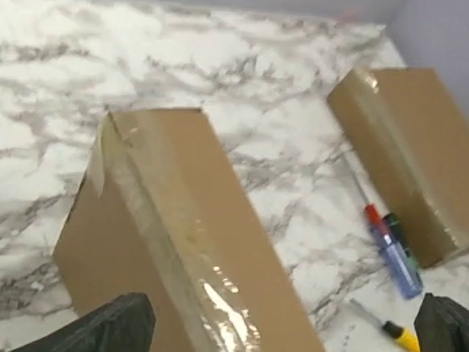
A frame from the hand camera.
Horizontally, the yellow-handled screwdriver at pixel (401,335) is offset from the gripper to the right.
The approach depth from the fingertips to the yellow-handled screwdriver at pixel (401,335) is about 20.7cm.
